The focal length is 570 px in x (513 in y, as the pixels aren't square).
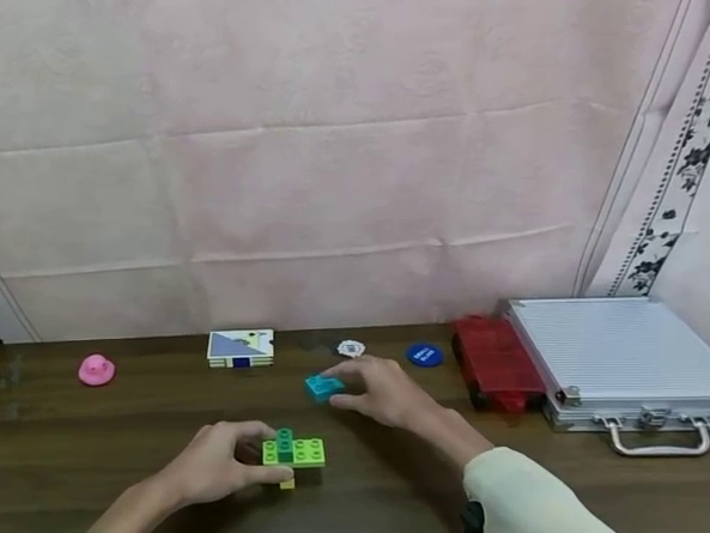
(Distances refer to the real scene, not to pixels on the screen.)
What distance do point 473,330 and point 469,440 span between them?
11.25 inches

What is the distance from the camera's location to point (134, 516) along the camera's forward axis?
43.5 cm

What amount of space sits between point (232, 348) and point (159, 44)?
43.4cm

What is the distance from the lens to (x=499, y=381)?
0.71m

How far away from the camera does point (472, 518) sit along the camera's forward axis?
19.85 inches

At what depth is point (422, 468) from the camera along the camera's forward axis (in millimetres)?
625

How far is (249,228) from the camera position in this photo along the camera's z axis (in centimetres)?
70.9

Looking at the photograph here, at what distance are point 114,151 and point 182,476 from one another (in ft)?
1.28

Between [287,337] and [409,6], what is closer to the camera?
[409,6]

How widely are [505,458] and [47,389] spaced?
57.8 cm

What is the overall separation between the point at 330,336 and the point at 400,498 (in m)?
0.32

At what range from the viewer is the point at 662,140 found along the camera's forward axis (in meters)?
0.72

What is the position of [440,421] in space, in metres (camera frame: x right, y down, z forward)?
(0.082, 0.168, 0.568)

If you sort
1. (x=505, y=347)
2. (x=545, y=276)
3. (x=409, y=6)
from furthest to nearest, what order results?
(x=545, y=276), (x=505, y=347), (x=409, y=6)

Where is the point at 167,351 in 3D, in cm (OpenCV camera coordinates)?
(-26.8, 13.6, 78.5)

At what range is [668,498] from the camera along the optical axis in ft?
2.03

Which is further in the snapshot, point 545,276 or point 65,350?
point 545,276

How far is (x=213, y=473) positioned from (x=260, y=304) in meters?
0.32

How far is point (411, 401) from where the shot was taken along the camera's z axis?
0.60 meters

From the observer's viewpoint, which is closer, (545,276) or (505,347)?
(505,347)

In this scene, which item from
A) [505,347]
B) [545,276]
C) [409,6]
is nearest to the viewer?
[409,6]

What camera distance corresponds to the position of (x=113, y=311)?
0.76 m

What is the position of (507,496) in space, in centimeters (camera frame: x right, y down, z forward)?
(11.9, 20.2, 46.9)
